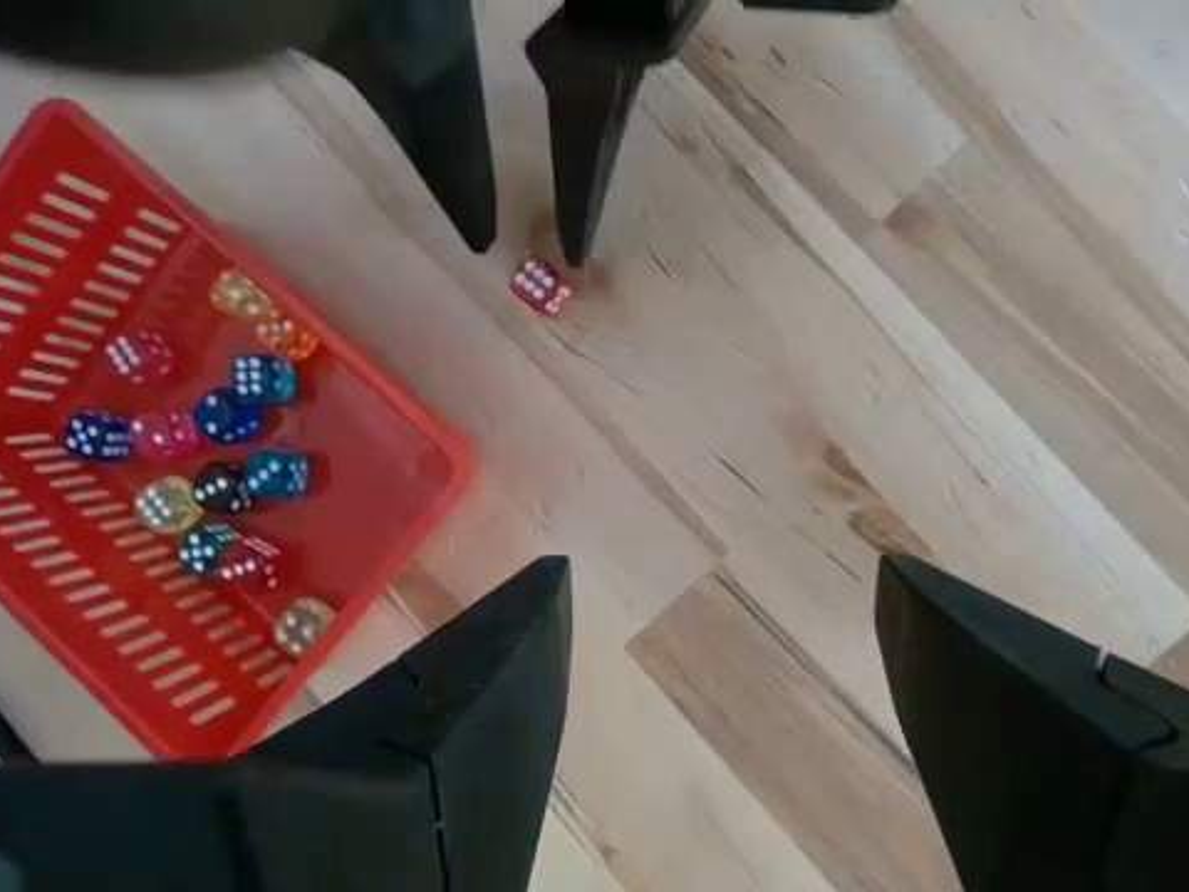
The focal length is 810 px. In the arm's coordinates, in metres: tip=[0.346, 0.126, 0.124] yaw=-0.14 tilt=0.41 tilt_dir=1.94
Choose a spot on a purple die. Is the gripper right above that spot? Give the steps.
Purple die: pixel (229, 419)
Where the gripper would land: (790, 507)
Error right in the image ≈ -0.169 m
Error up in the image ≈ 0.026 m
Image right, in the arm's axes = (cos(yaw), sin(yaw)) = (cos(-0.14), sin(-0.14)) = (0.990, -0.140)
Image up, in the arm's axes = (-sin(yaw), cos(yaw)) = (0.140, 0.990)
Move = error right × image right + error up × image up = -0.169 × (0.990, -0.140) + 0.026 × (0.140, 0.990) = (-0.164, 0.049) m
Goal = tip + move = (0.346, 0.126) + (-0.164, 0.049) = (0.182, 0.175) m
Length of the move = √((-0.164)² + 0.049²) = 0.171 m
Lined up (within 0.02 m)? 0.171 ≥ 0.02, so no
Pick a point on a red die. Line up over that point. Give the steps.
Red die: pixel (541, 288)
Where the gripper would land: (790, 507)
Error right in the image ≈ -0.072 m
Error up in the image ≈ 0.064 m
Image right, in the arm's axes = (cos(yaw), sin(yaw)) = (cos(-0.14), sin(-0.14)) = (0.990, -0.140)
Image up, in the arm's axes = (-sin(yaw), cos(yaw)) = (0.140, 0.990)
Move = error right × image right + error up × image up = -0.072 × (0.990, -0.140) + 0.064 × (0.140, 0.990) = (-0.062, 0.073) m
Goal = tip + move = (0.346, 0.126) + (-0.062, 0.073) = (0.284, 0.199) m
Length of the move = √((-0.062)² + 0.073²) = 0.096 m
Lined up to begin with (within 0.02 m)? 0.096 ≥ 0.02, so no
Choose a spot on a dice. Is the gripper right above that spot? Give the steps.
Dice: pixel (95, 429)
Where the gripper would land: (790, 507)
Error right in the image ≈ -0.215 m
Error up in the image ≈ 0.022 m
Image right, in the arm's axes = (cos(yaw), sin(yaw)) = (cos(-0.14), sin(-0.14)) = (0.990, -0.140)
Image up, in the arm's axes = (-sin(yaw), cos(yaw)) = (0.140, 0.990)
Move = error right × image right + error up × image up = -0.215 × (0.990, -0.140) + 0.022 × (0.140, 0.990) = (-0.210, 0.052) m
Goal = tip + move = (0.346, 0.126) + (-0.210, 0.052) = (0.136, 0.178) m
Length of the move = √((-0.210)² + 0.052²) = 0.216 m
Lined up (within 0.02 m)? 0.216 ≥ 0.02, so no
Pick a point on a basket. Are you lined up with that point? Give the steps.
Basket: pixel (80, 258)
Where the gripper would land: (790, 507)
Error right in the image ≈ -0.209 m
Error up in the image ≈ 0.074 m
Image right, in the arm's axes = (cos(yaw), sin(yaw)) = (cos(-0.14), sin(-0.14)) = (0.990, -0.140)
Image up, in the arm's axes = (-sin(yaw), cos(yaw)) = (0.140, 0.990)
Move = error right × image right + error up × image up = -0.209 × (0.990, -0.140) + 0.074 × (0.140, 0.990) = (-0.197, 0.103) m
Goal = tip + move = (0.346, 0.126) + (-0.197, 0.103) = (0.149, 0.229) m
Length of the move = √((-0.197)² + 0.103²) = 0.222 m
Lined up (within 0.02 m)? 0.222 ≥ 0.02, so no
